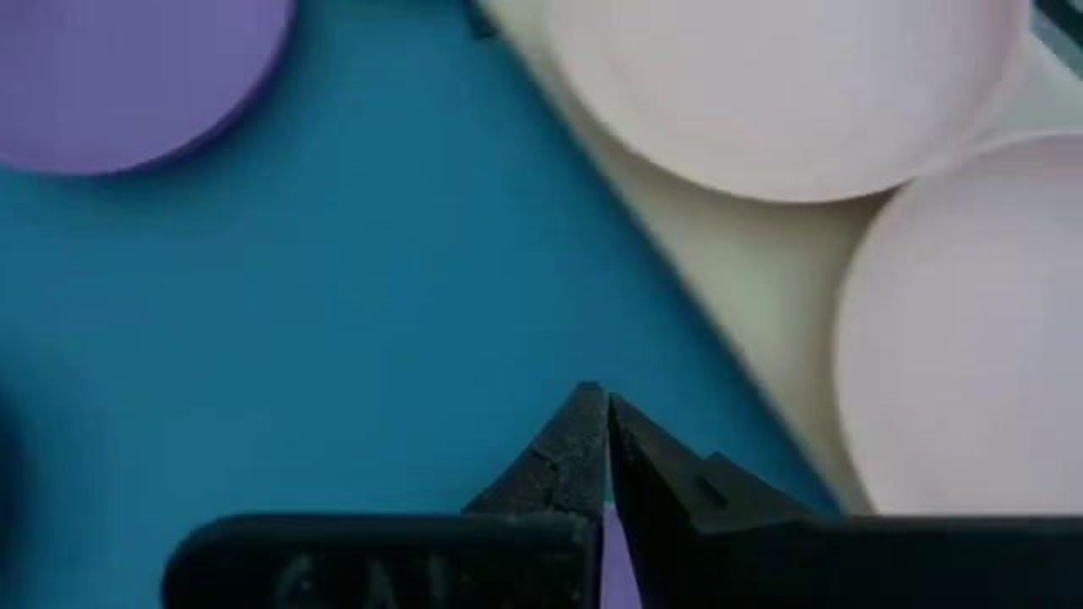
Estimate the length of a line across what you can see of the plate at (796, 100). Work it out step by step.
Physical size ≈ 16.6 cm
Edge pixels: (581, 100), (1004, 100)
Size in pixels = 1004 − 581 = 423 px
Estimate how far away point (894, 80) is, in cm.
24.0
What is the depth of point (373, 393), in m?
0.270
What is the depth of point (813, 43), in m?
0.247
